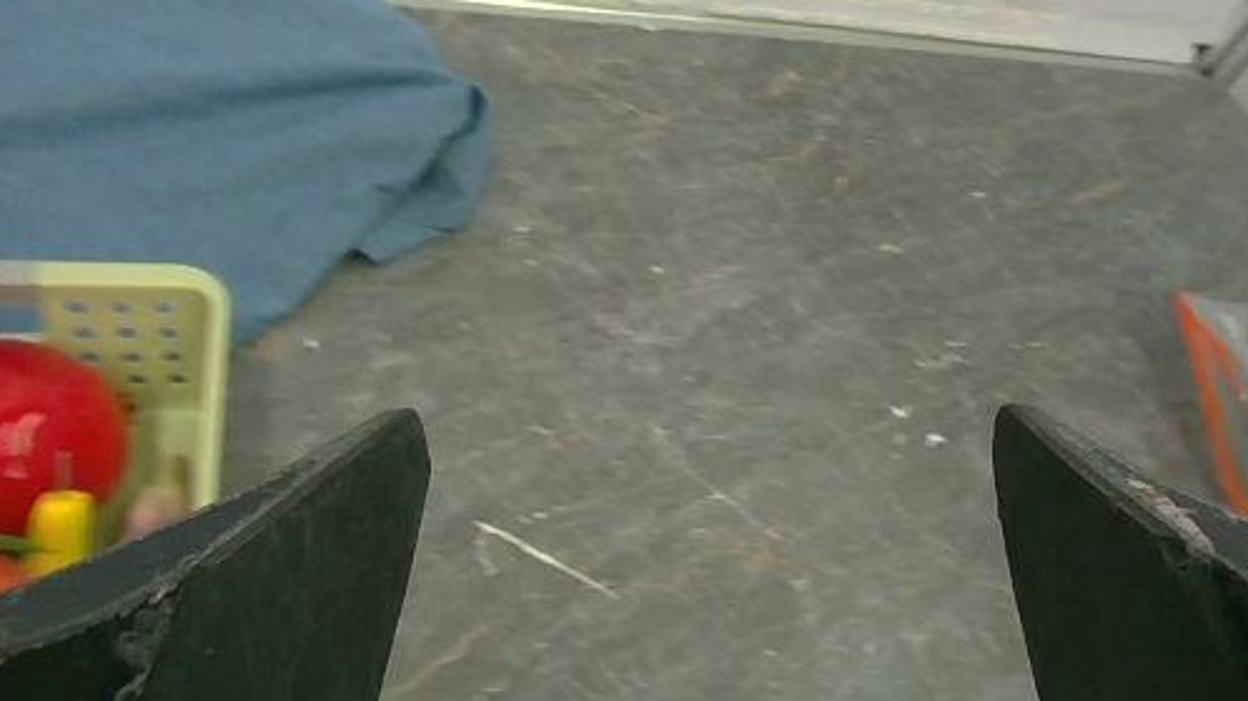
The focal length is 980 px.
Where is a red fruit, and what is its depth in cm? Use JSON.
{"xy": [11, 421], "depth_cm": 33.0}
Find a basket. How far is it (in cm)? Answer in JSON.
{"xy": [149, 326], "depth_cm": 37.8}
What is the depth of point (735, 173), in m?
0.634
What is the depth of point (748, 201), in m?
0.620
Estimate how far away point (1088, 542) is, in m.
0.110
